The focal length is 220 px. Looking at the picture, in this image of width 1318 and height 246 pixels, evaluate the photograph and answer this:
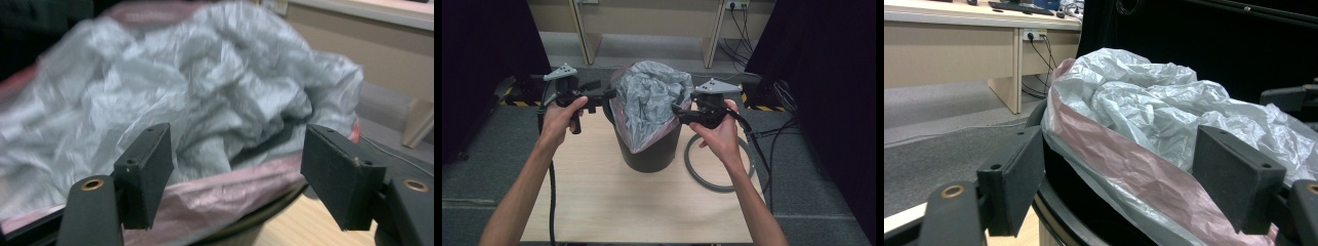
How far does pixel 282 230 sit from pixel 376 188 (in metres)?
0.34

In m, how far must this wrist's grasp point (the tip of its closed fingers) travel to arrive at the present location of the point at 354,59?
1.56

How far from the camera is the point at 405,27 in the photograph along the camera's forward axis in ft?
3.75

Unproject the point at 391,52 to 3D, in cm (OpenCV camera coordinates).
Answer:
(97.6, -39.3, 123.3)

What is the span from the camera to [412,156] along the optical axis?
1.37 meters

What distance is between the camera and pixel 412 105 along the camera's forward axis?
5.492ft

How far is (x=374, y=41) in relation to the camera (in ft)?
4.12

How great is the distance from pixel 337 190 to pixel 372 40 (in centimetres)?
153.1

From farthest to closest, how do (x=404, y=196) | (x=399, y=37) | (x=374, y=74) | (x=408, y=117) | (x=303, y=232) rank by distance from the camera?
(x=408, y=117) > (x=374, y=74) > (x=399, y=37) > (x=303, y=232) > (x=404, y=196)

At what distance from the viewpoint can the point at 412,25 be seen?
1.11 meters

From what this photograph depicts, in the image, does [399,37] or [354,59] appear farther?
[354,59]

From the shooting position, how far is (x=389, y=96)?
1.87 metres

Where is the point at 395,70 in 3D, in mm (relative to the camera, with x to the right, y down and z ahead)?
(1025, -304, 1266)

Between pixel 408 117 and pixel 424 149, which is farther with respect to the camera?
pixel 408 117

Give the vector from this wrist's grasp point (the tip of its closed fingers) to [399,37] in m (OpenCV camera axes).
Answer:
(0.967, -0.464, 1.066)

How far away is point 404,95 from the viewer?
74.20 inches

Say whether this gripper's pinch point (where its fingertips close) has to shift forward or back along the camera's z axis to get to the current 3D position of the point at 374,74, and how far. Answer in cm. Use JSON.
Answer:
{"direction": "forward", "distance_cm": 122.8}

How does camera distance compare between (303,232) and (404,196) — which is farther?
(303,232)

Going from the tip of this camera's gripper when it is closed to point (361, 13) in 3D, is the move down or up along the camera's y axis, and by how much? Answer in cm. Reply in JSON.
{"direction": "up", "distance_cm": 61.0}

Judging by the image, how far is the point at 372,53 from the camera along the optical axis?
1290mm

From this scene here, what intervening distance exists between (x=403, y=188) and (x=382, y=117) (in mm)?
1983

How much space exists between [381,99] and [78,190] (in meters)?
2.27

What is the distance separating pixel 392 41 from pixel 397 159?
2.279 feet

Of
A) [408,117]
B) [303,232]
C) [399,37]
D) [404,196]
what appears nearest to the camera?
[404,196]

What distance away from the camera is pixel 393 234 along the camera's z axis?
6.0 centimetres

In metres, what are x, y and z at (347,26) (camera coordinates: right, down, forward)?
(0.767, -0.569, 1.296)

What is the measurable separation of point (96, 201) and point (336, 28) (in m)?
1.60
